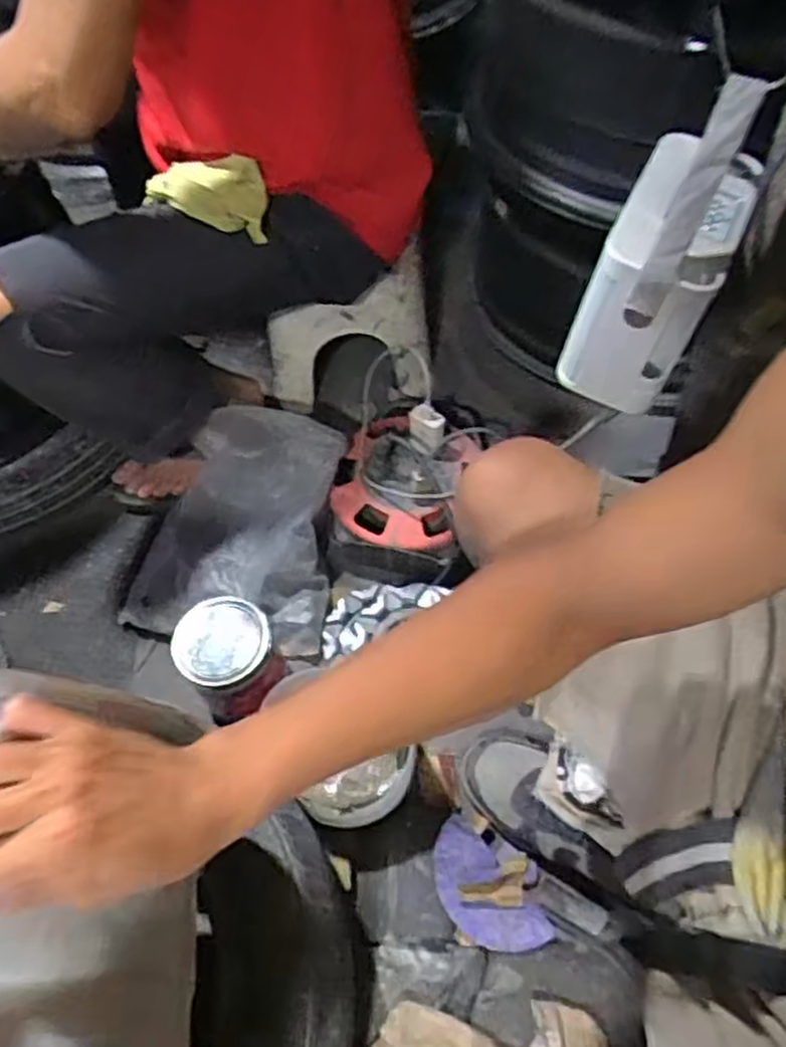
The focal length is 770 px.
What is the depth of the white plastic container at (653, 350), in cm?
71.6
